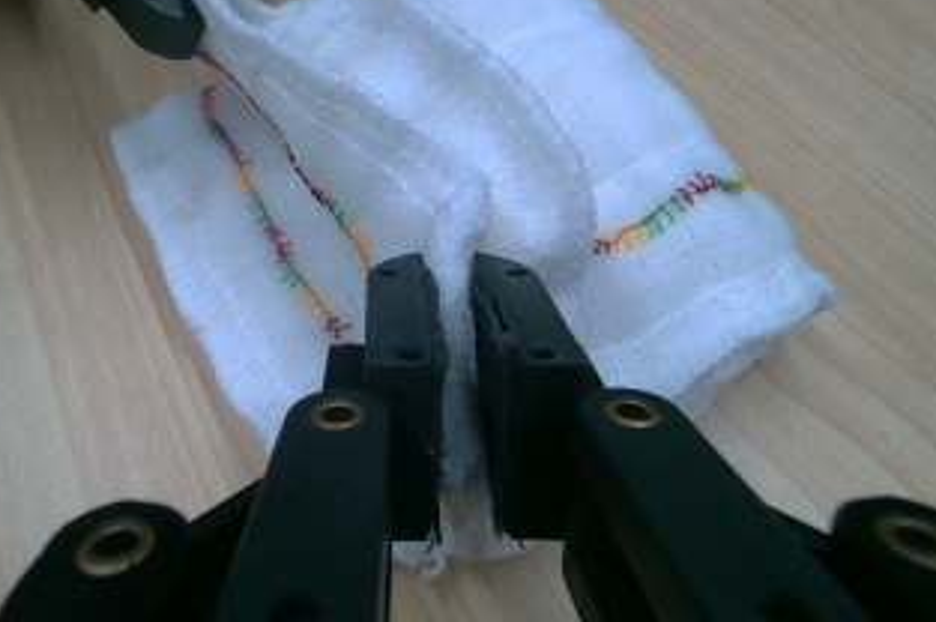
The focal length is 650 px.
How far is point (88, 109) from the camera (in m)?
0.194
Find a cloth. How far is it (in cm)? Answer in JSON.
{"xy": [435, 118], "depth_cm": 11.4}
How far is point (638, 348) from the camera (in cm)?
11.3
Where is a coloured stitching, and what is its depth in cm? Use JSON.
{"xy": [629, 237], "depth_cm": 12.0}
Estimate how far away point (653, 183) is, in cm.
13.2
